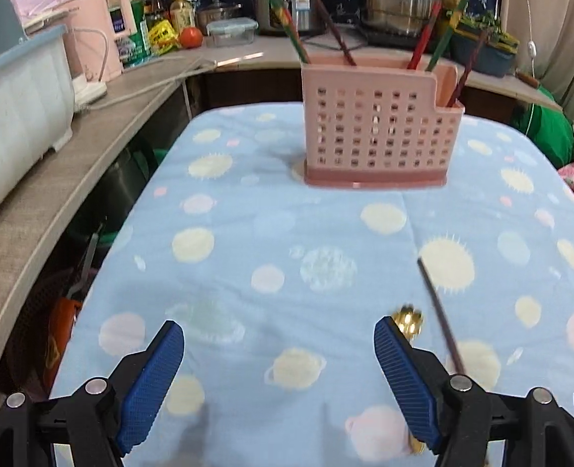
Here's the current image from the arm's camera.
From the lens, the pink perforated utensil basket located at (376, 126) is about 30 cm away.
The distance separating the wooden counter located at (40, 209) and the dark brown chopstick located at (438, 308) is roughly 42 cm.
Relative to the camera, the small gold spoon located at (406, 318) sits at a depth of 23 cm.
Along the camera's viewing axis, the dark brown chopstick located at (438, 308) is 24 cm out.
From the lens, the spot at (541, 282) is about 25 cm away.
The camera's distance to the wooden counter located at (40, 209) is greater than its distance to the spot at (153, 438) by 9 cm.
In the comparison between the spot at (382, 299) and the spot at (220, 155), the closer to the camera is the spot at (382, 299).
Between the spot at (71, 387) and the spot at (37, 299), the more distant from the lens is the spot at (37, 299).
